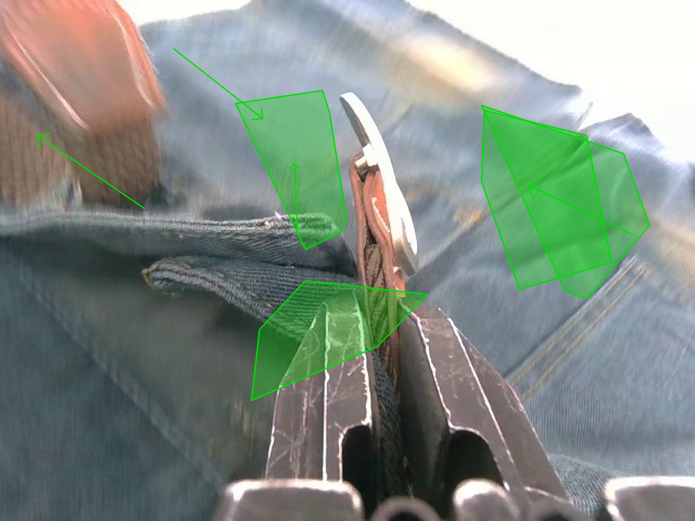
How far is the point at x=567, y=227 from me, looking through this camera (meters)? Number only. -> 0.223
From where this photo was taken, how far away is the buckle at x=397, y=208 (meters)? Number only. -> 0.102
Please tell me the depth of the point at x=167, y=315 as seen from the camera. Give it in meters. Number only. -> 0.128
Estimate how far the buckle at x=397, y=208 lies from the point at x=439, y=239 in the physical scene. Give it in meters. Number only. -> 0.094
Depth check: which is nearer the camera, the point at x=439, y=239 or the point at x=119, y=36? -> point at x=119, y=36
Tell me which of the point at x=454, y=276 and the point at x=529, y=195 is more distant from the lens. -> point at x=529, y=195
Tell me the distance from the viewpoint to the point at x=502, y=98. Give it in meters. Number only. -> 0.310
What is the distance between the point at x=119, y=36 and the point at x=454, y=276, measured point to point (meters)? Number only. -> 0.142
